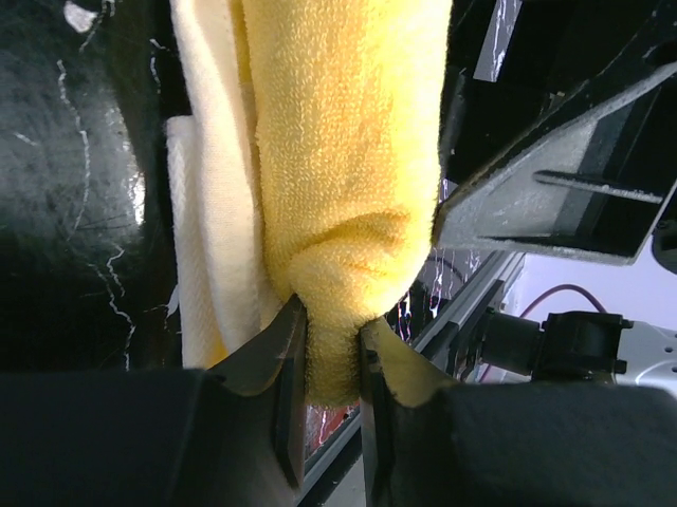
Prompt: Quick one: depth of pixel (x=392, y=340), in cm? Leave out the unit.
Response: 10.2

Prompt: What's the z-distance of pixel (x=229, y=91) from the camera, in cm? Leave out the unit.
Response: 11.6

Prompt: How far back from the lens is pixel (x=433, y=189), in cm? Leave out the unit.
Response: 12.1

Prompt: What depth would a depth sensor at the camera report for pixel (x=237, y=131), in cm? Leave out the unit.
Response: 12.0

